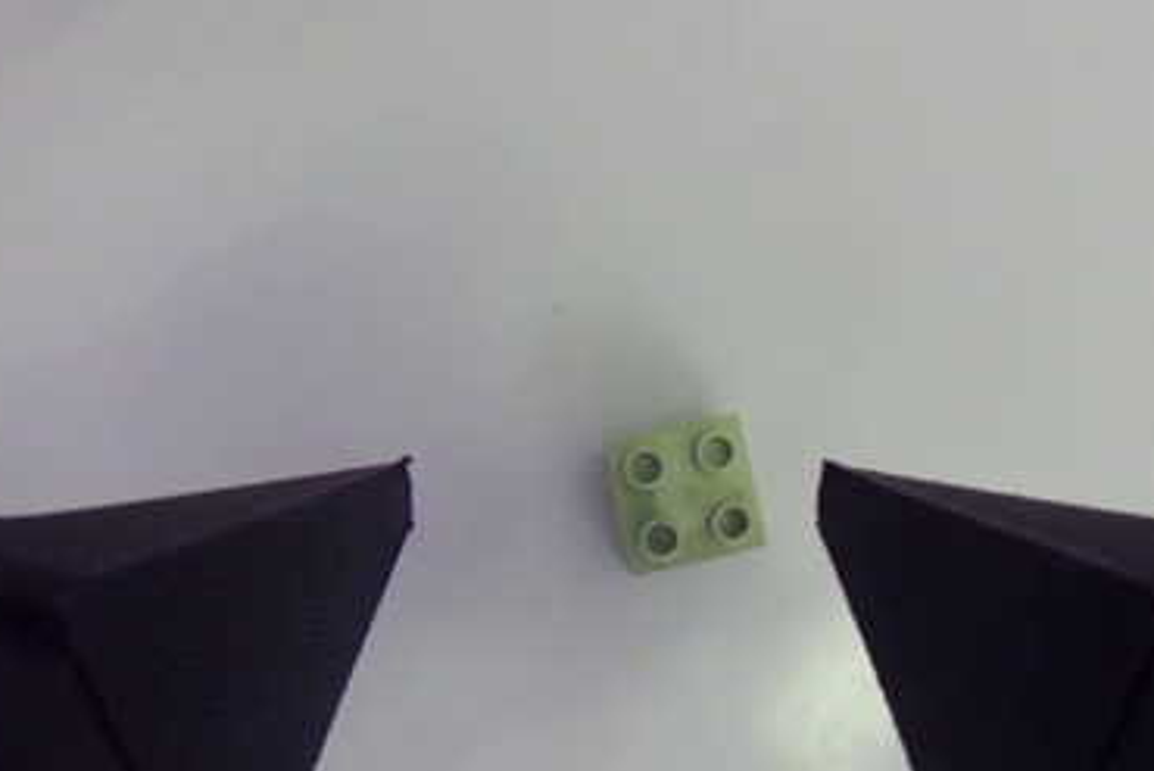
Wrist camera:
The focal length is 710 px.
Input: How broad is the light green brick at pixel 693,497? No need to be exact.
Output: The light green brick at pixel 693,497 measures 32 mm across.
